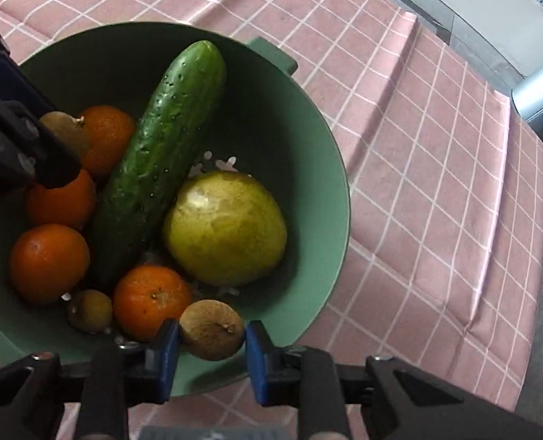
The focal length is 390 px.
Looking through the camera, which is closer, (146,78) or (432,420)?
(432,420)

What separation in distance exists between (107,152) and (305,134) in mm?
114

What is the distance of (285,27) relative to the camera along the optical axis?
35.0cm

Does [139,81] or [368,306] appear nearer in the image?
[139,81]

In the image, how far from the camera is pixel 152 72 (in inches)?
8.64

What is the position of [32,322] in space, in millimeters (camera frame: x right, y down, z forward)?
(-112, 49, 158)

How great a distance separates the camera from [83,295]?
19.0 cm

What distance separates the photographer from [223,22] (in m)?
0.326

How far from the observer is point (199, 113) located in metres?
0.204

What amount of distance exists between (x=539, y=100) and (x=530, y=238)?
3.722 ft

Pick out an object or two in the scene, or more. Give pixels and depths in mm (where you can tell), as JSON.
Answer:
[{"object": "small brown fruit", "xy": [69, 132]}, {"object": "pink cloth", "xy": [431, 145], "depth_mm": 363}, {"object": "cucumber", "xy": [161, 141], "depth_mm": 198}, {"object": "large yellow-green citrus", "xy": [224, 228], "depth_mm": 196}, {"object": "green strainer bowl", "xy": [289, 129], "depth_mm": 227}]

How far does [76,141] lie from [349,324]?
8.33 inches

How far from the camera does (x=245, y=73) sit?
0.221 metres

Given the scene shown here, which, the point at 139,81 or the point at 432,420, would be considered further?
the point at 139,81

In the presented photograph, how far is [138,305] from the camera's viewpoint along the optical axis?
0.191m

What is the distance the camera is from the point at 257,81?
0.725 feet

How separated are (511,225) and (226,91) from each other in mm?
335

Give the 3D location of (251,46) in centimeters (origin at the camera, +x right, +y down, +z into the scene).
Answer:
(-0.9, -10.0, 21.3)
